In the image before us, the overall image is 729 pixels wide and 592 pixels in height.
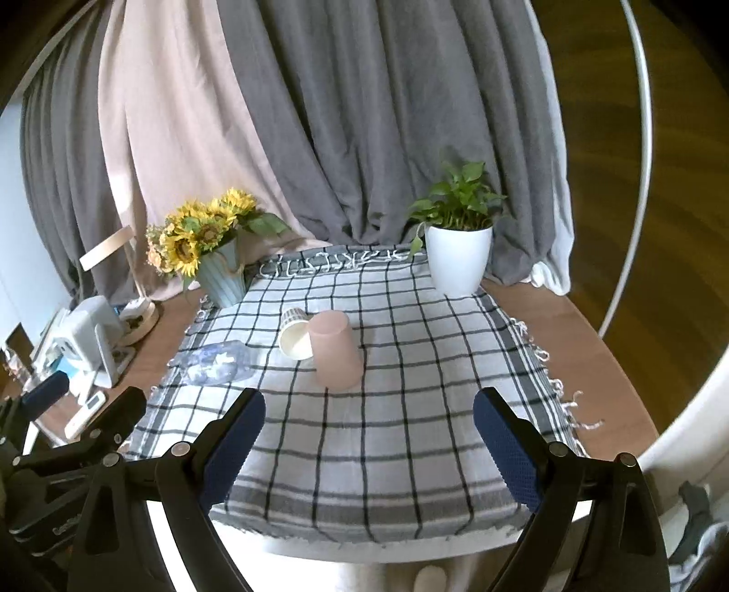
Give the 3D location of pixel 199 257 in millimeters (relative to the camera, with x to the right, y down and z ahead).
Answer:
(-331, -108, 472)

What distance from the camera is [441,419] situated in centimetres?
34.9

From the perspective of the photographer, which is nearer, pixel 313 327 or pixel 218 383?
pixel 313 327

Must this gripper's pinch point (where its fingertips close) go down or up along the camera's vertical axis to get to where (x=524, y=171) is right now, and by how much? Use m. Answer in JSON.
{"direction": "up", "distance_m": 0.305}

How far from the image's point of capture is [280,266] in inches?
28.42

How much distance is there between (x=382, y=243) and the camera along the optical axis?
0.704 m

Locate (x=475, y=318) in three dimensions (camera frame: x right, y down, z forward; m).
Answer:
(0.203, 0.010, 0.506)

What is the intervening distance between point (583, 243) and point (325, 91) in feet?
2.059

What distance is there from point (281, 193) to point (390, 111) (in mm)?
365

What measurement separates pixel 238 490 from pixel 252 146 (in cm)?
72.7

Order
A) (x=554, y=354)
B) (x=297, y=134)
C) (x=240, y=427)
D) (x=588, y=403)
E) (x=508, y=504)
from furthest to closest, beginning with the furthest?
(x=297, y=134)
(x=554, y=354)
(x=588, y=403)
(x=508, y=504)
(x=240, y=427)

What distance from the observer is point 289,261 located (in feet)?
2.361

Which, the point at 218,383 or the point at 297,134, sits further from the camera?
the point at 297,134

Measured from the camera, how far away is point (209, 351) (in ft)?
1.334

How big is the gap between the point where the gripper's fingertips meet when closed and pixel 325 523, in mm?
242

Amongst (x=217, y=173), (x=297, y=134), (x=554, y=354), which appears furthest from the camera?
(x=217, y=173)

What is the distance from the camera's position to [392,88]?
47.8cm

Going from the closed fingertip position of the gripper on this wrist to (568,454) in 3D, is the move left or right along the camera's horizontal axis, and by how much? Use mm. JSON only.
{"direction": "right", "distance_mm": 60}

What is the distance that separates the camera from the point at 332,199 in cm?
62.7

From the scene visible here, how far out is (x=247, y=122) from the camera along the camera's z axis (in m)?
0.537

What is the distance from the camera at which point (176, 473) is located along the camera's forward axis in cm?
5.5

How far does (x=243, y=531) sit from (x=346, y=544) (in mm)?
143

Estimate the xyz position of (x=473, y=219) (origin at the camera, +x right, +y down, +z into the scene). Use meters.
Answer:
(0.206, -0.183, 0.501)

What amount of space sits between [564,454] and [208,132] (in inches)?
30.45

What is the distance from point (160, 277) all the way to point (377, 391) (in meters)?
0.823

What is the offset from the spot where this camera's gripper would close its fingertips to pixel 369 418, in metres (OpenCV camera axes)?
(0.001, 0.108, 0.237)

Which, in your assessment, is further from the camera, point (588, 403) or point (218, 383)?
point (218, 383)
